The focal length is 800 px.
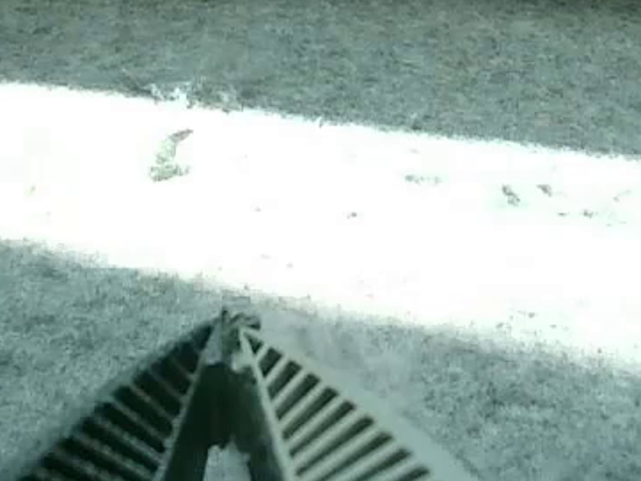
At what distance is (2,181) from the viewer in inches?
10.40

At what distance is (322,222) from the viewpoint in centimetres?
26.4

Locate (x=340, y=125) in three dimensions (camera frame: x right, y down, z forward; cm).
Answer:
(0.7, -4.3, 29.5)

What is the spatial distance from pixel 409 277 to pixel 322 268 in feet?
0.090

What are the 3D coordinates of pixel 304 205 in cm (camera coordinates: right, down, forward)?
(-0.5, -1.2, 26.8)

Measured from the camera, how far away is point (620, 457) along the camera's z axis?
0.221 meters

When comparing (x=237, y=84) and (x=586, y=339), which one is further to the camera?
(x=237, y=84)

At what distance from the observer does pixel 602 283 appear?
25.8cm

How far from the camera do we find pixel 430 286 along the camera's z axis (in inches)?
9.89

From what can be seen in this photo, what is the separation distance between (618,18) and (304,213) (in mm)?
182

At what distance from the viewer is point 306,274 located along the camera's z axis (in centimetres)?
25.0

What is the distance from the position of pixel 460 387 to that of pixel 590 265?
0.218ft

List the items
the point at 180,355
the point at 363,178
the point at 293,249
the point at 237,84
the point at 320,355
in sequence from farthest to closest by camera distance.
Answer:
1. the point at 237,84
2. the point at 363,178
3. the point at 293,249
4. the point at 320,355
5. the point at 180,355

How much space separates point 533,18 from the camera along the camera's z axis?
13.69 inches

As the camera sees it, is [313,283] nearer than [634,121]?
Yes

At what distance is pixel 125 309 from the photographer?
0.775 ft

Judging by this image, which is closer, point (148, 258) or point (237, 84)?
point (148, 258)

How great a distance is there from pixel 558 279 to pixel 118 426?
0.186 m

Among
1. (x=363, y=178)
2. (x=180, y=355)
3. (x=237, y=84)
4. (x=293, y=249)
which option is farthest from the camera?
(x=237, y=84)

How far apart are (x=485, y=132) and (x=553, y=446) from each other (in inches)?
4.84

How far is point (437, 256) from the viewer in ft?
0.851

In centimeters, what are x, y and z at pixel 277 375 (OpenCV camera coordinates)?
(-0.6, 1.9, 11.4)

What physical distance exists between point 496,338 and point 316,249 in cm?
6.1
